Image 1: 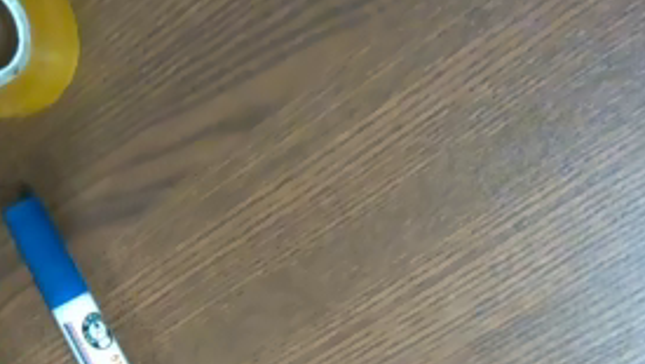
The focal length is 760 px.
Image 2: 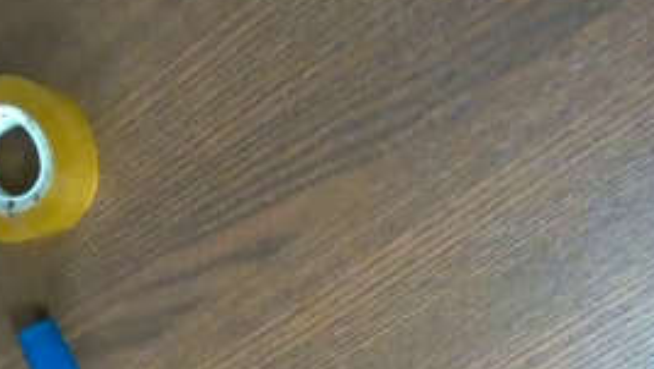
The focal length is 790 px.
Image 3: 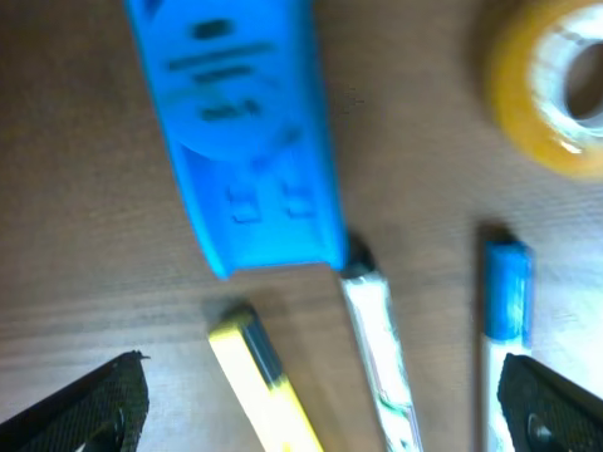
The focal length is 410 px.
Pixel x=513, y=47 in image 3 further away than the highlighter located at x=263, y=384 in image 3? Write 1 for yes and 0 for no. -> 0
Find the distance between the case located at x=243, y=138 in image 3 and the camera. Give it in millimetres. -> 133
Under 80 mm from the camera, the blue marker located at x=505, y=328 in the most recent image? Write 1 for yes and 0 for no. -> 0
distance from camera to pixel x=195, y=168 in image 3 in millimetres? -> 145
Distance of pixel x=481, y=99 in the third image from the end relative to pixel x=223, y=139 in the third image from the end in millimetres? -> 81
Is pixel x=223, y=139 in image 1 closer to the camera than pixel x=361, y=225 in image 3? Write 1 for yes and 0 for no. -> 0
